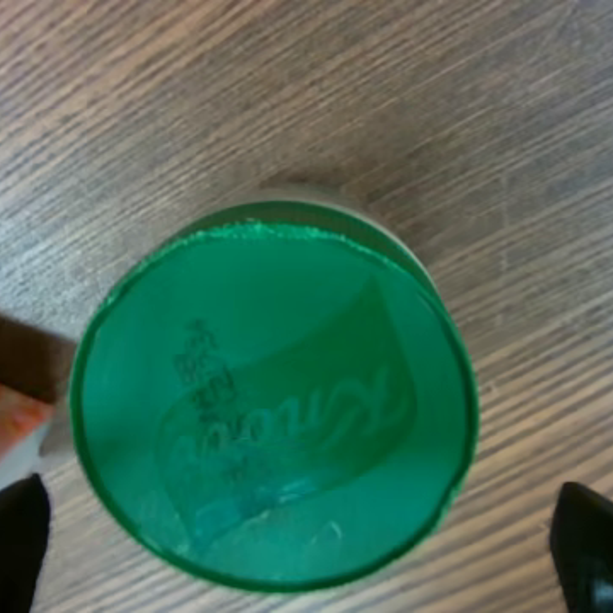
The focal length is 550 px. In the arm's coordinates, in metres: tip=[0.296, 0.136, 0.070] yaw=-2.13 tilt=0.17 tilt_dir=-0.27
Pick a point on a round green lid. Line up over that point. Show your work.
Round green lid: pixel (276, 406)
Going straight down, the gripper lands at: (298, 507)
Gap right in the image ≈ -0.004 m
Gap up in the image ≈ 0.019 m
Image right, in the arm's axes = (cos(yaw), sin(yaw)) = (cos(-2.13), sin(-2.13)) = (-0.531, -0.848)
Image up, in the arm's axes = (-sin(yaw), cos(yaw)) = (0.848, -0.531)
Move = gap right × image right + gap up × image up = -0.004 × (-0.531, -0.848) + 0.019 × (0.848, -0.531) = (0.018, -0.007) m
Goal = tip + move = (0.296, 0.136) + (0.018, -0.007) = (0.314, 0.129) m
Length of the move = √(0.018² + (-0.007)²) = 0.019 m
Lined up already (within 0.02 m)? 0.019 < 0.02, so yes
